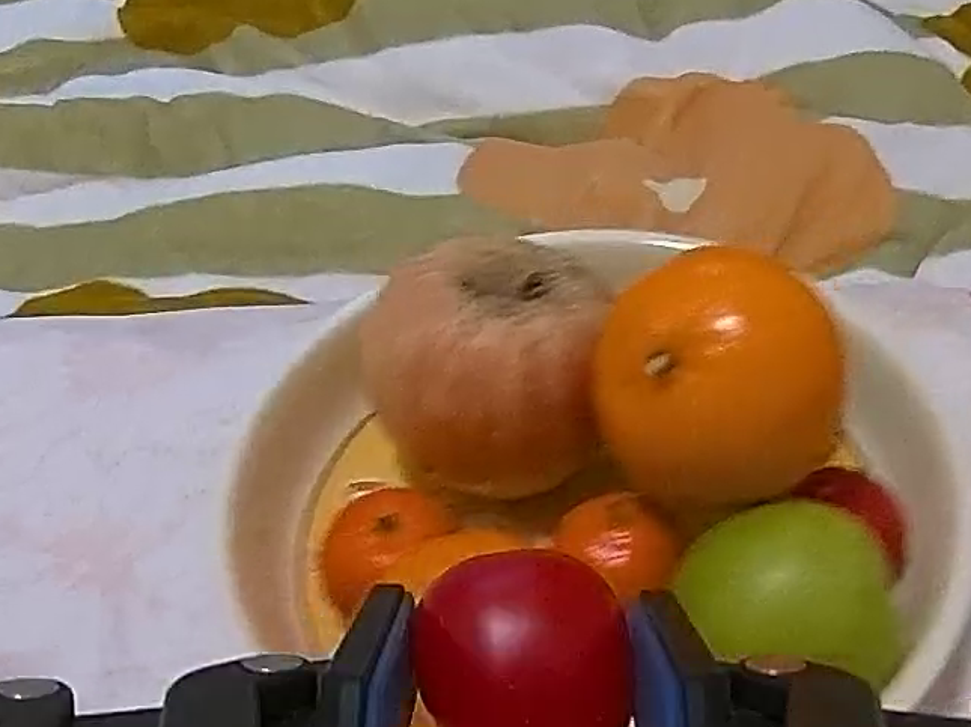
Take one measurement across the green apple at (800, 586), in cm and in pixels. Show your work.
Actual size ≈ 5.0 cm
Opposite edges: (681, 563), (897, 606)
Size in pixels = √((897 − 681)² + (606 − 563)²) = 220 px
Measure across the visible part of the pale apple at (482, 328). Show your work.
Actual size ≈ 6.8 cm
Opposite edges: (469, 494), (490, 239)
Size in pixels = √((490 − 469)² + (494 − 239)²) = 256 px
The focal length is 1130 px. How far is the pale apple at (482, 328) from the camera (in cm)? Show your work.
Depth = focal length × actual size / size in pixels = 1130 × 6.8 / 256 = 30.0 cm
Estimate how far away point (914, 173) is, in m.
0.701
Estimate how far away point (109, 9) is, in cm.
94.8
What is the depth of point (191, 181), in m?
0.771
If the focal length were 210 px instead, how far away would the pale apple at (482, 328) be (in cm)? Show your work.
Depth = focal length × actual size / size in pixels = 210 × 6.8 / 256 = 5.6 cm
